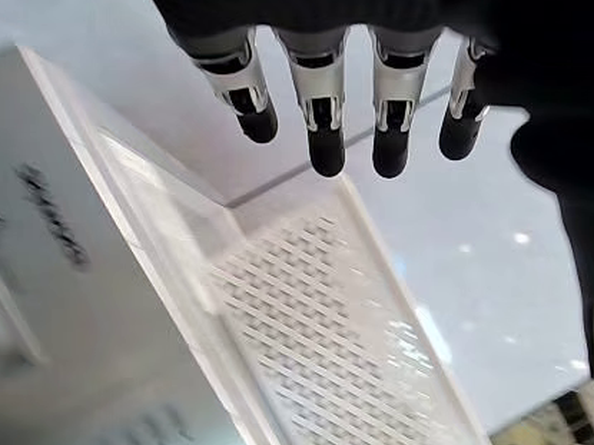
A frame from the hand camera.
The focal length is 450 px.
Of the surface at [465, 238] and the surface at [196, 62], the one farther from the camera is the surface at [465, 238].
The distance between the camera and the surface at [325, 158] comes out to 171 millimetres.
By my estimate, the surface at [79, 434] is 278 millimetres from the camera.
By my estimate, the surface at [286, 417] is 379 millimetres from the camera.
Of the pair the surface at [165, 302] and the surface at [151, 232], the one farther out is the surface at [151, 232].
